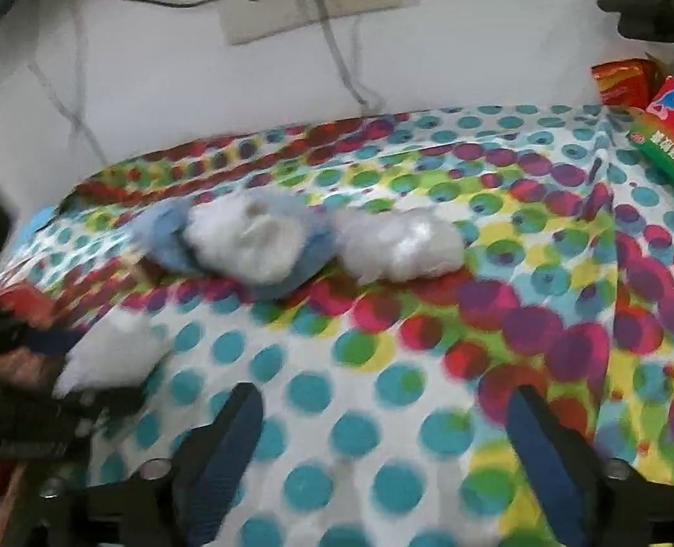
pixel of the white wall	(x=242, y=81)
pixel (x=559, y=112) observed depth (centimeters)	31.5
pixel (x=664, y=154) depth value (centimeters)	20.5
